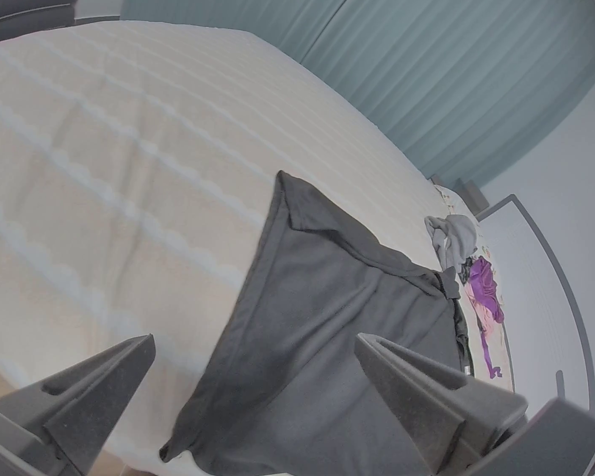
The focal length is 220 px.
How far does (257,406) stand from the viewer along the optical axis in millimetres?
137

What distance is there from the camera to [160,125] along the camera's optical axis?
212 mm

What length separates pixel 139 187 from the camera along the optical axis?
164mm

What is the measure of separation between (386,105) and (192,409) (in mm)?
1751

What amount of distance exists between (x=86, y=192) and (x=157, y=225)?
7.0 cm

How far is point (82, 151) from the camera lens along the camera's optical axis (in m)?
0.136

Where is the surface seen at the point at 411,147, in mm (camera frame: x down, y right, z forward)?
(-664, 880, 1533)

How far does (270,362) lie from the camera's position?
0.532 feet

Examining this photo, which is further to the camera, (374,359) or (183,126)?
(183,126)

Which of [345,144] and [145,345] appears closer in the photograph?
[145,345]

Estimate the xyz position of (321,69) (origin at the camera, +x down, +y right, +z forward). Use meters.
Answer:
(-1.109, 0.200, 1.255)

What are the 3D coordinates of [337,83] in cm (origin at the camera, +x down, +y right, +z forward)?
(-102.9, 30.4, 130.8)

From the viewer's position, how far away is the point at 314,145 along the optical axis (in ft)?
1.440

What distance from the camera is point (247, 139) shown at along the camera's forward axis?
0.995ft

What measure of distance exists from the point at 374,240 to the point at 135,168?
0.343m

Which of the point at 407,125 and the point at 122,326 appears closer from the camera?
the point at 122,326

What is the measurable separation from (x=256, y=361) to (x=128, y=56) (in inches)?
19.31

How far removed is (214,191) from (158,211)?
2.64 inches

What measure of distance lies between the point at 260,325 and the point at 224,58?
631 mm

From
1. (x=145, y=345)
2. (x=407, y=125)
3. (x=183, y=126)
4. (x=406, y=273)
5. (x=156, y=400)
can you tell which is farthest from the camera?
(x=407, y=125)

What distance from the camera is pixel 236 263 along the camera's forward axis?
0.636ft

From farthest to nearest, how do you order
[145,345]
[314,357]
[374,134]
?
[374,134] > [314,357] > [145,345]

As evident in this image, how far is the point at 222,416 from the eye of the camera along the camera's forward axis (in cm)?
11.9
